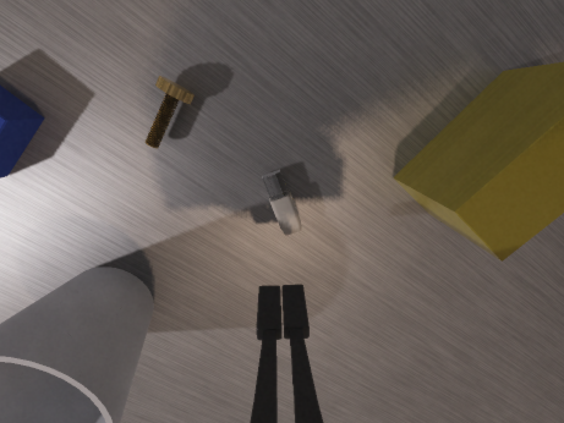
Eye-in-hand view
Q1. Estimate depth: the cup near (66, 345). In centimetres, please.
A1. 12.4 cm

Q2. Give me the range from the camera to pixel (450, 294). In centimetres, please.
A2. 21.7 cm

Q3. depth from camera for the bolt near (166, 109)
In centimetres, please.
A3. 14.5 cm

Q4. Please tell me the depth of pixel (534, 239) as seen from the camera. In centimetres, please.
A4. 20.4 cm

Q5. For this photo, is the plug near (282, 203) or the block near (509, 158) closer to the camera?
A5. the block

Q6. Order pixel (408, 138) and pixel (225, 404) by distance to the camera: which is closest?
A6. pixel (408, 138)

